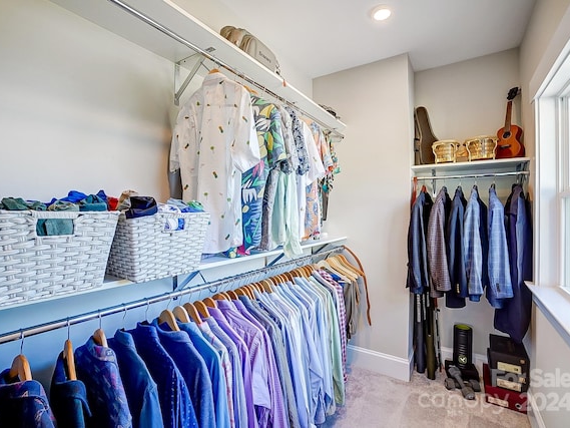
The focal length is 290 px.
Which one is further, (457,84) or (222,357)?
(457,84)

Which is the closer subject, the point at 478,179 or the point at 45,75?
the point at 45,75

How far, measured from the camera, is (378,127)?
8.11ft

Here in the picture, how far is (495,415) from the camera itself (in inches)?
76.5

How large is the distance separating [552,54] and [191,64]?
1.77 m

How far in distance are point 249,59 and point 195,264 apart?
988 millimetres

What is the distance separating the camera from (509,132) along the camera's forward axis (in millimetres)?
2223

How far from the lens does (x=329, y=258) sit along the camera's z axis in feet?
7.89

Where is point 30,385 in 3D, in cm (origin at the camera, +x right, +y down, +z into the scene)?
(-62, 42, 68)

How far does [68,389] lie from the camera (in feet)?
2.36

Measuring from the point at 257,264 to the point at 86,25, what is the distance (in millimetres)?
1531

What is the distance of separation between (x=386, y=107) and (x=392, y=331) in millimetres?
1841

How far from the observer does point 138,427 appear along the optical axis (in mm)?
789

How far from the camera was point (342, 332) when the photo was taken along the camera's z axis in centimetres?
188

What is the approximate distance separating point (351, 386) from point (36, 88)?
2.56 m

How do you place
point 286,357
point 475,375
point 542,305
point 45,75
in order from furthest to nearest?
point 475,375 → point 542,305 → point 286,357 → point 45,75

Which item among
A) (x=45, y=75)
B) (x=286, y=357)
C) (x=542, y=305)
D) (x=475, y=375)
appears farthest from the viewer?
(x=475, y=375)

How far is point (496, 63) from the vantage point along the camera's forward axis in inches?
96.0

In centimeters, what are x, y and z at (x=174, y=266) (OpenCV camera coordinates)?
(-39, 19, 102)

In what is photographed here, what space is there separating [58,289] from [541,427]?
2.44 metres

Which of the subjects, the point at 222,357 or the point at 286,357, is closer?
the point at 222,357

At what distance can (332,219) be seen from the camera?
2686 millimetres

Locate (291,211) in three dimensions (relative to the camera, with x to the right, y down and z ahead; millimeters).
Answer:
(30, -11, 1593)
